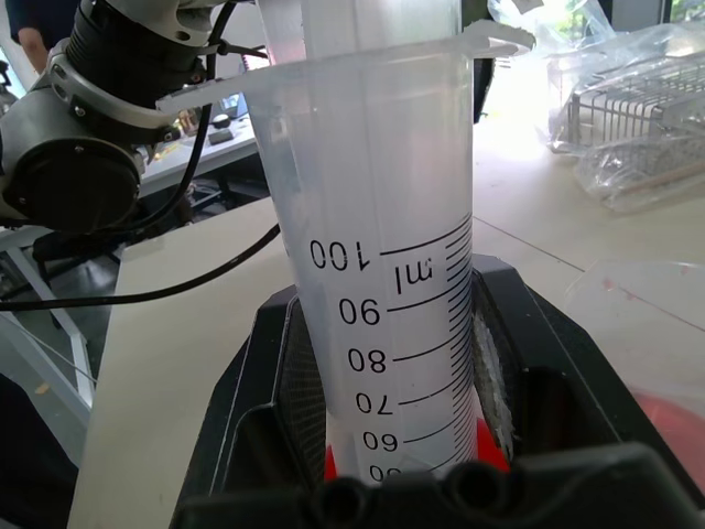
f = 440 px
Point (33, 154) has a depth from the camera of 0.206 m.
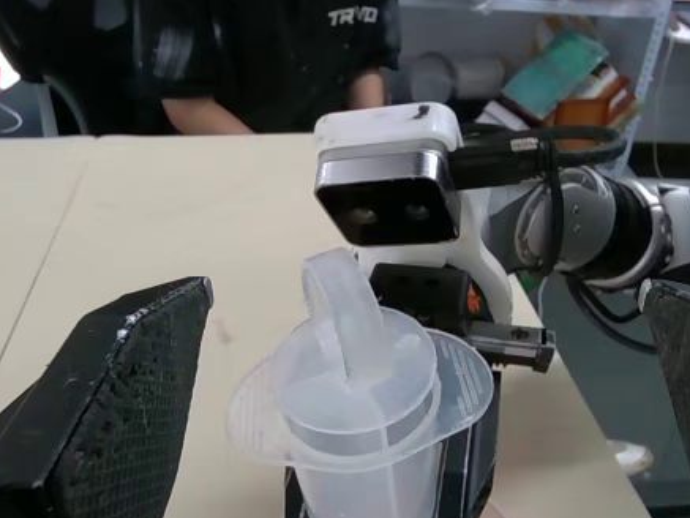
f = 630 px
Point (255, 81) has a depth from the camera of 1.012 m.
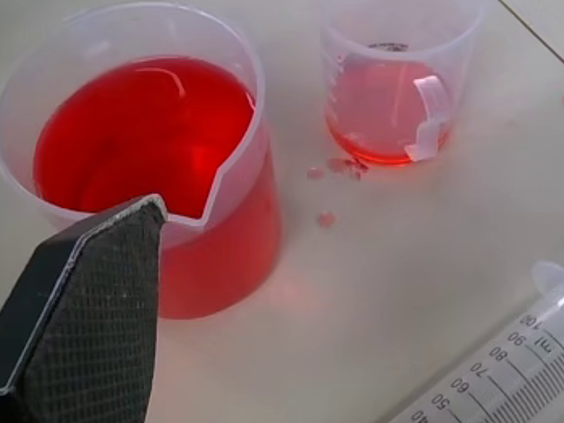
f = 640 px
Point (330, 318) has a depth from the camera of 0.265 m.
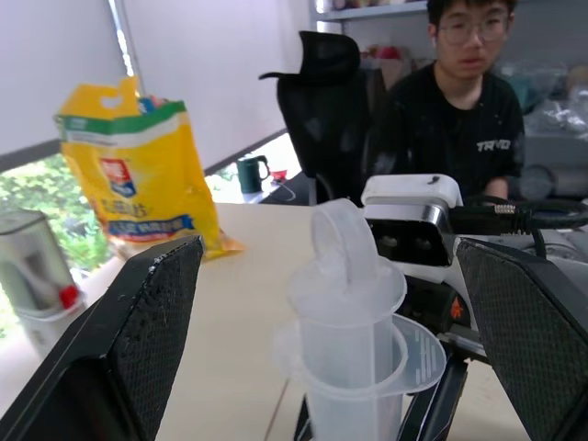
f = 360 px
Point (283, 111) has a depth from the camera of 1.145 m.
